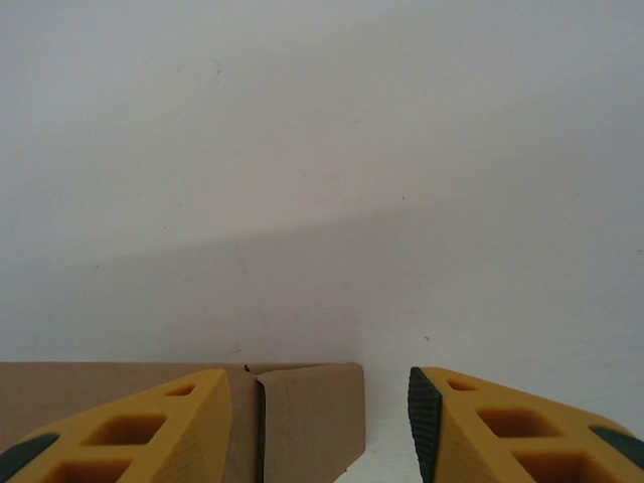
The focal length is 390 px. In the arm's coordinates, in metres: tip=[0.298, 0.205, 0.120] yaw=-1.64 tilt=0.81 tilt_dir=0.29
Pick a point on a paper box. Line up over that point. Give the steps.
Paper box: at (307, 418)
Spot straight below the gripper: (404, 374)
Offset right in the image ≈ -0.022 m
Offset up in the image ≈ -0.013 m
Image right, in the arm's axes = (cos(yaw), sin(yaw)) = (cos(-1.64), sin(-1.64)) = (-0.069, -0.998)
Image up, in the arm's axes = (-sin(yaw), cos(yaw)) = (0.998, -0.069)
Move = offset right × image right + offset up × image up = -0.022 × (-0.069, -0.998) + (-0.013) × (0.998, -0.069) = (-0.011, 0.023) m
New position = tip + move = (0.298, 0.205) + (-0.011, 0.023) = (0.287, 0.228) m
Length of the move = √((-0.011)² + 0.023²) = 0.025 m
Lined up to begin with (within 0.02 m)? 0.025 ≥ 0.02, so no
